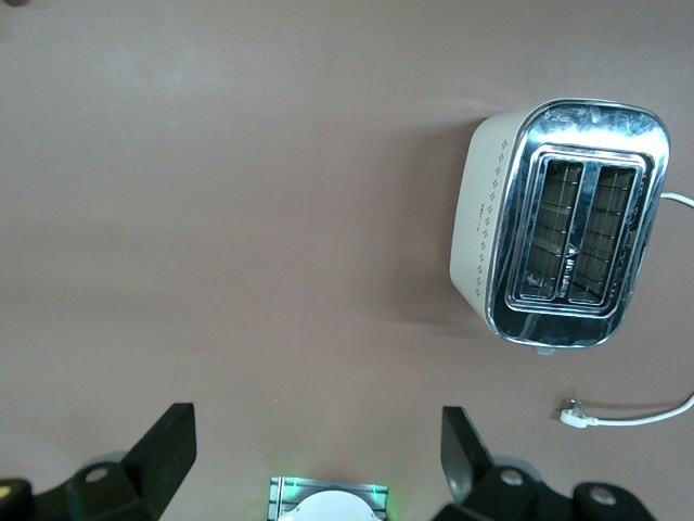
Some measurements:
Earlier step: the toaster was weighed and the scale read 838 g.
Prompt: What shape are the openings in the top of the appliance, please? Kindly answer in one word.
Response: Rectangular

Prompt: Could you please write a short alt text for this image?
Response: A robot gripper's view of household items on a plain, light-coloured surface.

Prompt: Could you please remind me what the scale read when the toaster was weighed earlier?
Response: 838 g

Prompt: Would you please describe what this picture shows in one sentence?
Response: A white toaster with a shiny chrome top sits on a plain greyish-beige surface near a white cable with a plug, with dark gripper parts along the bottom edge.

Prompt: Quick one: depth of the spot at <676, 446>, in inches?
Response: 27.1 inches

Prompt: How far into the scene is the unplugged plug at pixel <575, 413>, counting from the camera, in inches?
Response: 25.7 inches

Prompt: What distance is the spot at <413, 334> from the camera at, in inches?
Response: 24.8 inches

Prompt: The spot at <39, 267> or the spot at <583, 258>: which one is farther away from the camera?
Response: the spot at <39, 267>

